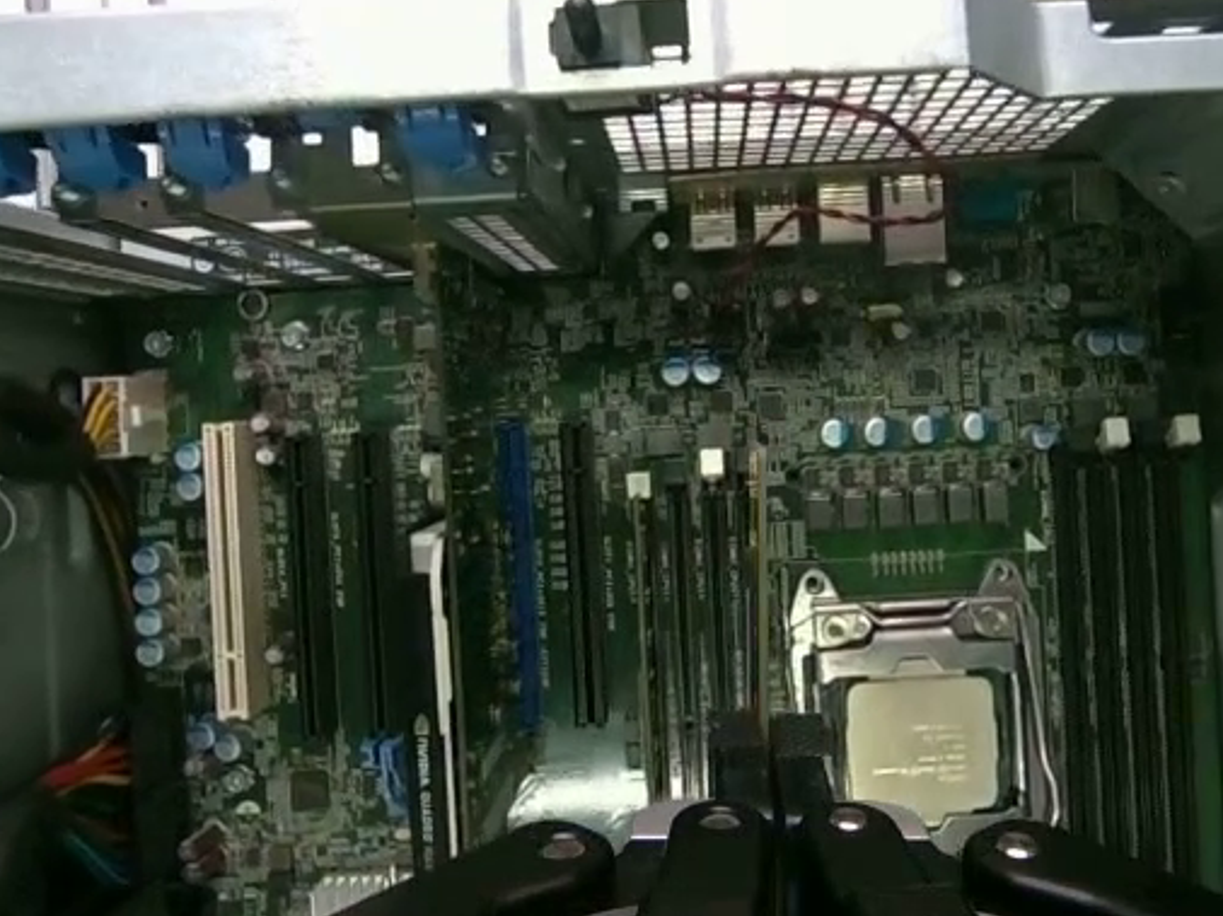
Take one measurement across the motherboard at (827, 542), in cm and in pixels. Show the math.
True size ≈ 31.2 cm
Opposite edges: (144, 595), (1197, 514)
Apparent size = √((1197 − 144)² + (595 − 514)²) = 1056 px
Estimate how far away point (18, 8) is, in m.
0.308
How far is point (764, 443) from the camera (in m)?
0.286
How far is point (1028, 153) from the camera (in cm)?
25.1
